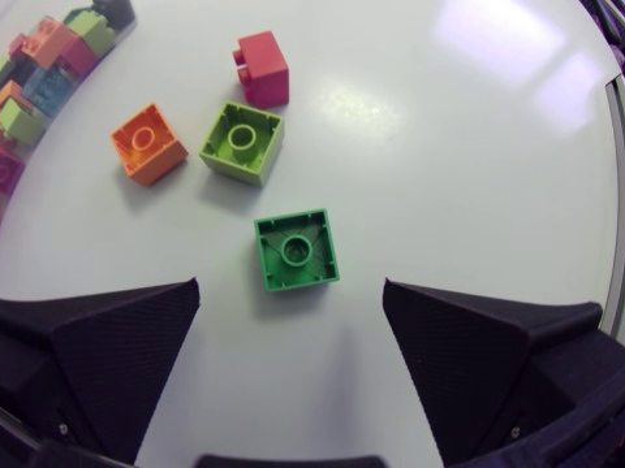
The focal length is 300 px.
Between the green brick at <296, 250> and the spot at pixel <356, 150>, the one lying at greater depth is the spot at pixel <356, 150>.
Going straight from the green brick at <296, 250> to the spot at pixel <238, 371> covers 70 mm.
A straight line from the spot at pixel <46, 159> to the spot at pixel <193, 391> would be 188 mm long.
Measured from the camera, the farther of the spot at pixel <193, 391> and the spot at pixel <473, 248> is the spot at pixel <473, 248>.
